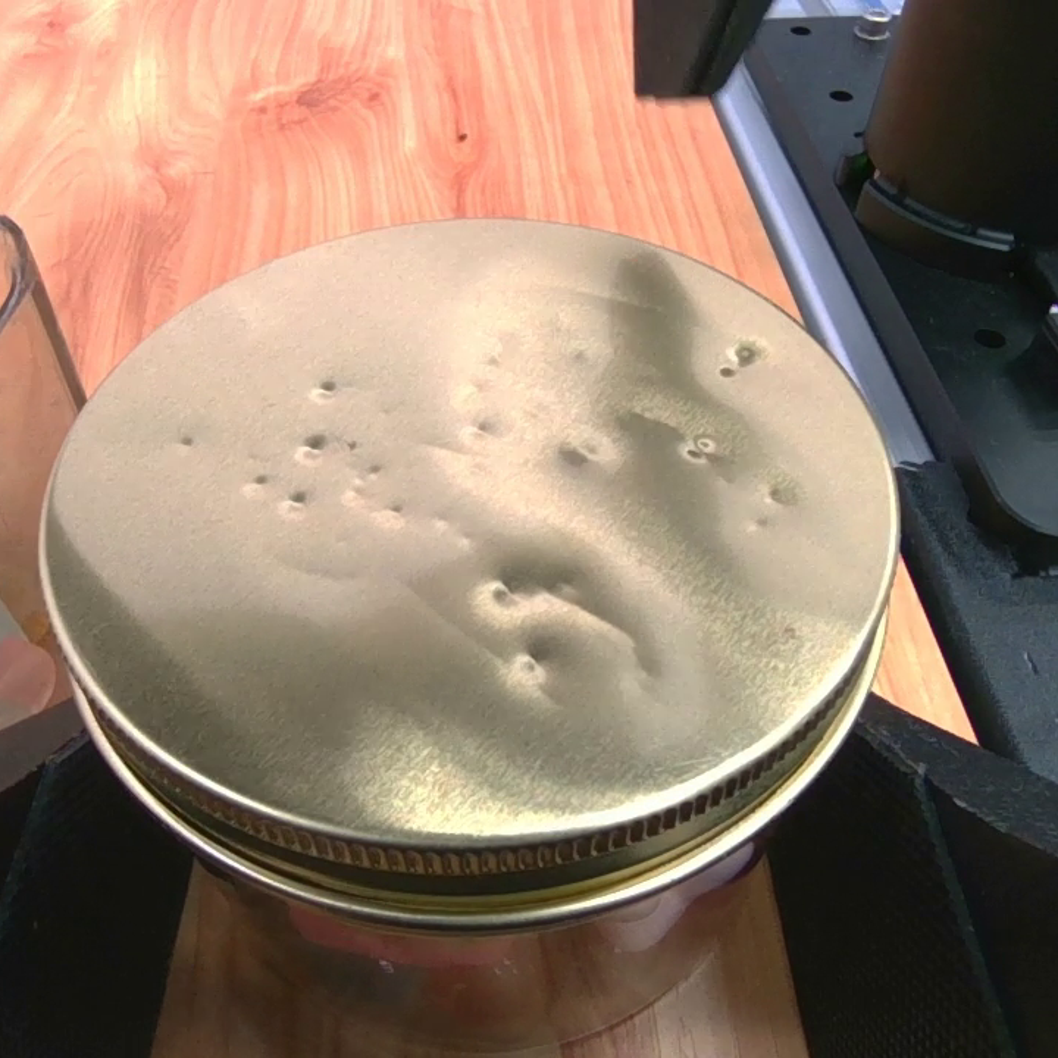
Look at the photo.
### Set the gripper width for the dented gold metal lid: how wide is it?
7.5 centimeters

